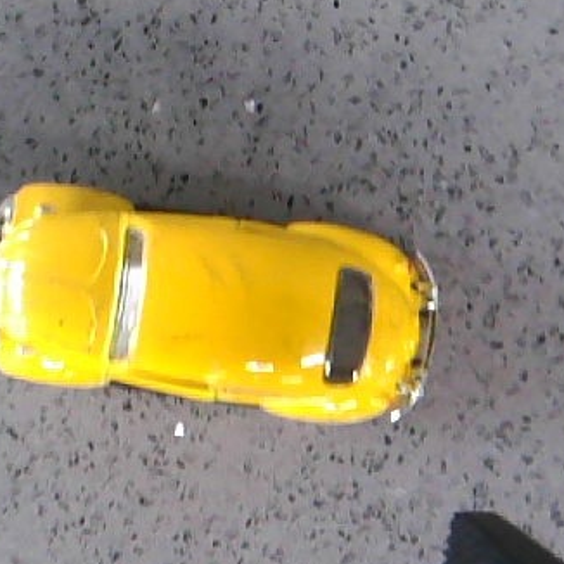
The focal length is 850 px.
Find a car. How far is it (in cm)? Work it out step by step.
Position in the image: (305, 320)
Endpoints: (192, 399), (217, 217)
Apparent size = √((217 − 192)² + (399 − 217)²) = 184 px
True size ≈ 4.2 cm
Depth = focal length × true size / apparent size = 850 × 4.2 / 184 = 19.4 cm
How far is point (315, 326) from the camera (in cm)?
19.0
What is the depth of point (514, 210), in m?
0.221
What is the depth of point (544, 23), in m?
0.220
